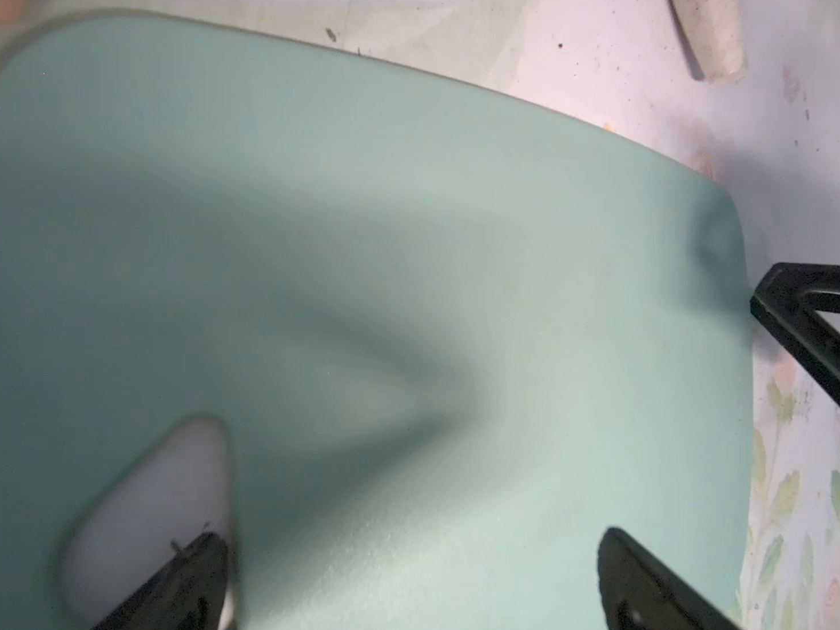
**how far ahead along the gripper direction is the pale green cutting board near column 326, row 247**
4.2 cm

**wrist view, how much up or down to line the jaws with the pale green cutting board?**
up: 5.3 cm

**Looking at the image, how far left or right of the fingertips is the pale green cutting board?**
left: 2.5 cm

